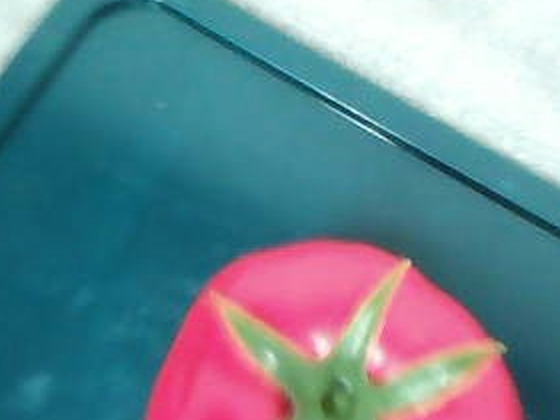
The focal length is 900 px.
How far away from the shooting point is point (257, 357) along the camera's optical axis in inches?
6.58

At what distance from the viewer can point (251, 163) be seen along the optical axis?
9.81 inches

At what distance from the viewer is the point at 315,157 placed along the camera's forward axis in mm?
249

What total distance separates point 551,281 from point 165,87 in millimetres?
118

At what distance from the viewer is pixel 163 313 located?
239 millimetres

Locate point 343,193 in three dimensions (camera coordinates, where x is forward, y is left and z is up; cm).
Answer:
(24.6, -1.7, 0.5)

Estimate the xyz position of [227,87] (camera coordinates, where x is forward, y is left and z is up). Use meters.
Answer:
(0.256, 0.015, 0.035)

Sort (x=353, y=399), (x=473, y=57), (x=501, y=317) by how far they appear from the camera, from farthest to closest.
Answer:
(x=473, y=57), (x=501, y=317), (x=353, y=399)

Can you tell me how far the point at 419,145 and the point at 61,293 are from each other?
104mm

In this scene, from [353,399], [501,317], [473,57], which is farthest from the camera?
[473,57]

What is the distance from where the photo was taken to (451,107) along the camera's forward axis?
25.3 centimetres

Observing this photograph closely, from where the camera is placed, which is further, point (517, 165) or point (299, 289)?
point (517, 165)

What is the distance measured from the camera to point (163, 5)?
0.261 meters

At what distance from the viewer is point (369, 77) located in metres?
0.256

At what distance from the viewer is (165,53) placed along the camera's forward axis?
25.9cm

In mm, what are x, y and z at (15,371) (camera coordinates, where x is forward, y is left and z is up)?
(236, 69, -42)

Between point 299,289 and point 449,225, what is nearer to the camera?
point 299,289

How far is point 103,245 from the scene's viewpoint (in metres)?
0.245

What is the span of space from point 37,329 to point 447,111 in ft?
0.416

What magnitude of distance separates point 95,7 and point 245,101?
2.05 inches

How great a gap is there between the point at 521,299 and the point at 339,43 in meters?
0.088

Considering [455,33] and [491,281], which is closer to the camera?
[491,281]

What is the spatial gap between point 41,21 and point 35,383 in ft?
0.335
